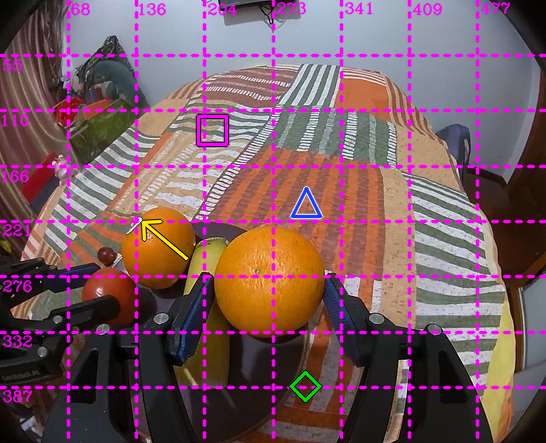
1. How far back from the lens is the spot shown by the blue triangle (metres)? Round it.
0.21 metres.
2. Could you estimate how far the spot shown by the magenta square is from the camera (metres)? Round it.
0.33 metres.
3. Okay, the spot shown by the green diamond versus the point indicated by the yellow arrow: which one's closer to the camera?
The spot shown by the green diamond.
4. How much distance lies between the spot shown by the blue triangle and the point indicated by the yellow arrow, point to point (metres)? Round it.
0.15 metres.
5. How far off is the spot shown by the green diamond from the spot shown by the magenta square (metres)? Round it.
0.37 metres.
